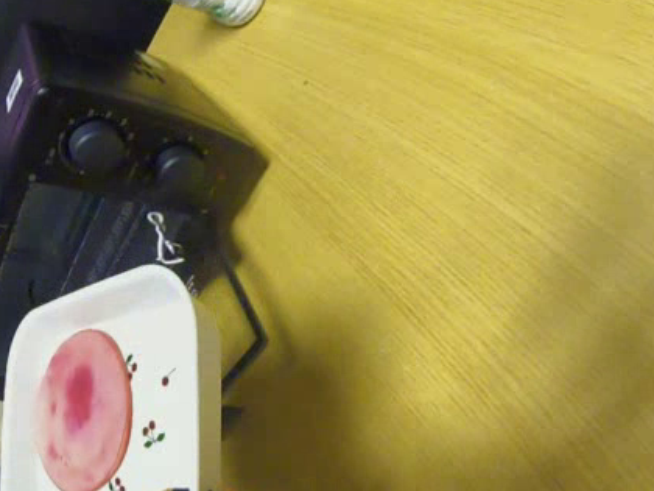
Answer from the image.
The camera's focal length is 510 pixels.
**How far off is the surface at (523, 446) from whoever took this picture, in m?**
0.188 meters

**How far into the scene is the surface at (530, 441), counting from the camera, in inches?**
7.3 inches

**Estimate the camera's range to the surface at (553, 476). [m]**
0.174 meters

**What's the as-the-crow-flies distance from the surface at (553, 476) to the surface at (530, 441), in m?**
0.020 meters

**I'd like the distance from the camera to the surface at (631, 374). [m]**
0.166 meters

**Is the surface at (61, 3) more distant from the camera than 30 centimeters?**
yep

